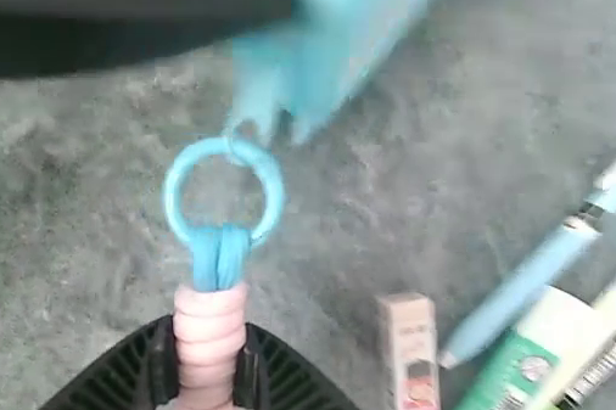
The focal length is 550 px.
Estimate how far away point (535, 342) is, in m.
0.209
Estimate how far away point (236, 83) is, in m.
0.201
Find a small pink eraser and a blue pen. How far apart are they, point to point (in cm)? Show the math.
Small pink eraser: at (407, 315), depth ≈ 20.1 cm
Blue pen: at (580, 228), depth ≈ 21.8 cm
Difference across the image ≈ 8.0 cm
Depth difference = 21.8 − 20.1 = 1.7 cm
Straight-line distance = √(difference across the image² + depth difference²) = √(8.0² + 1.7²) = 8.2 cm
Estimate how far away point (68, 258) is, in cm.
19.9
